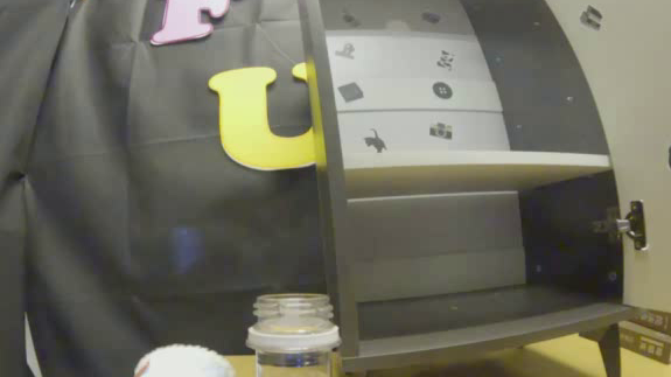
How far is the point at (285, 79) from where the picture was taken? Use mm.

411 mm.

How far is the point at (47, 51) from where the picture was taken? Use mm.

393 mm.

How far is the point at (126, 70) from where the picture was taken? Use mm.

411 mm.

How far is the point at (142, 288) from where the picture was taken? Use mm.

342 mm.

